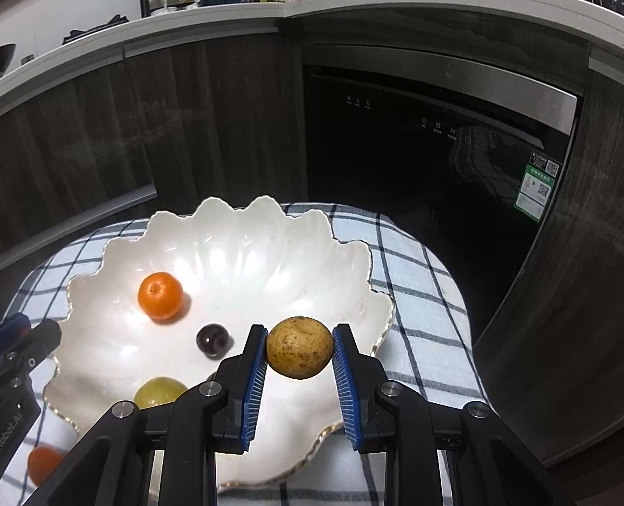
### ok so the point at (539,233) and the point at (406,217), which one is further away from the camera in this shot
The point at (406,217)

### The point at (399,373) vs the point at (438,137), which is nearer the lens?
The point at (399,373)

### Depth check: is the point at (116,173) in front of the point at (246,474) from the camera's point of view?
No

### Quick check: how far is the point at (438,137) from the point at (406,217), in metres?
0.184 m

